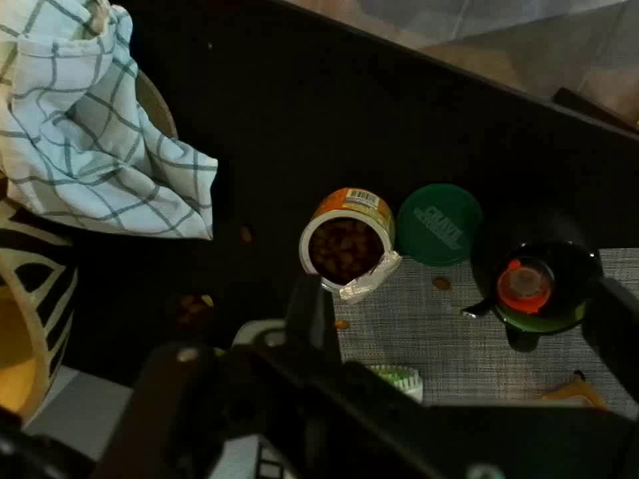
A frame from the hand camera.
The segment joining pixel (170, 77) and the green lid at (440, 223) has a length of 297mm.
Looking at pixel (507, 75) and the green lid at (440, 223), the camera sits closer to the green lid at (440, 223).
The range from the camera to pixel (144, 219) is 468mm.
From where the picture was taken, pixel (273, 269) is about 551mm away.
Along the camera's viewing axis, pixel (83, 206) is 438mm out.
Straight-line distance, pixel (172, 148) to pixel (507, 75): 924mm.
